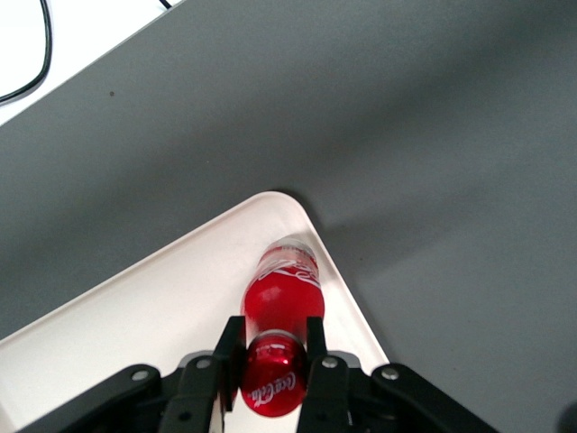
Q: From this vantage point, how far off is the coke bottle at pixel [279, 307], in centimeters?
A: 17.5
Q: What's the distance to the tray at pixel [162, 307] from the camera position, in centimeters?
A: 32.7
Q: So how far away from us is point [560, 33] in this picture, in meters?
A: 0.299
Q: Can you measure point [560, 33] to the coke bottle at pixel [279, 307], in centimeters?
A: 33.7
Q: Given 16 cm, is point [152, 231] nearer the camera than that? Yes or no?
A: No.
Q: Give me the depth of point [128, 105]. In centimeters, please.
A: 31.4
